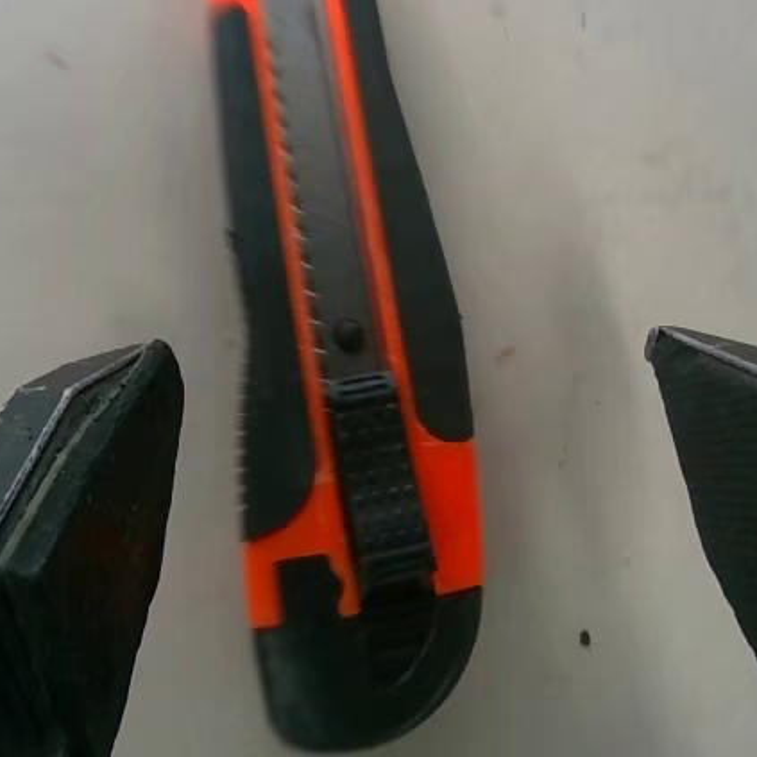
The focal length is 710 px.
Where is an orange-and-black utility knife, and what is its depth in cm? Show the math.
Pixel: (362, 487)
Opposite edges: (247, 327), (458, 313)
Size in pixels = sqrt((458 - 247)^2 + (327 - 313)^2) = 211 px
Real size: about 3.3 cm
Depth = focal length * real size / size in pixels = 710 * 3.3 / 211 = 11.1 cm
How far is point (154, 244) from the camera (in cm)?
11.6
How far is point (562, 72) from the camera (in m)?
0.132
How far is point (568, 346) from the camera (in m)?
0.124
